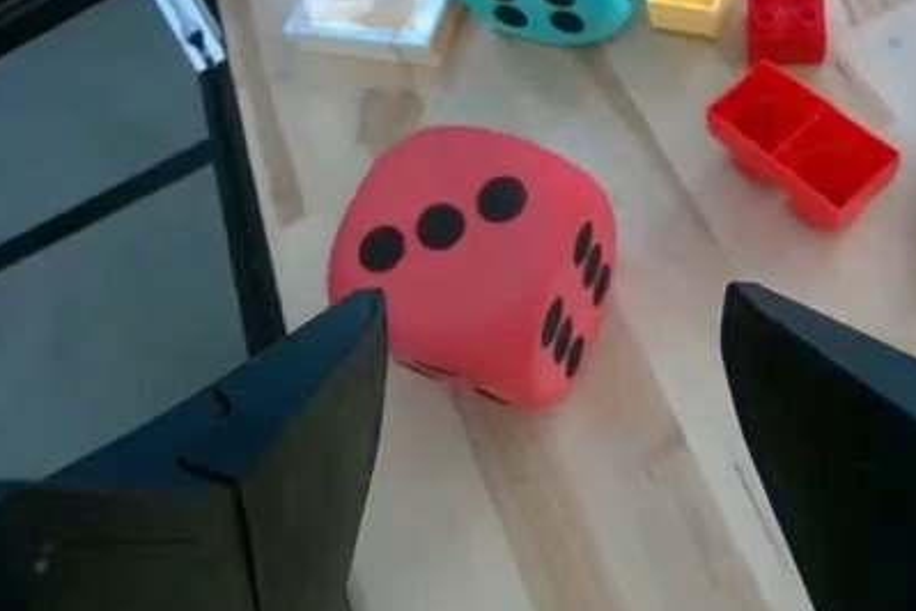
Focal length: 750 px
Input: Tell me the distance from the viewpoint to the red-pink die. (Unit: cm) A rough figure will do. Leave out the unit.
Output: 24
Input: Can you estimate how wide the red-pink die actually is, in cm? A rough figure will do. Leave out the unit.
Output: 10
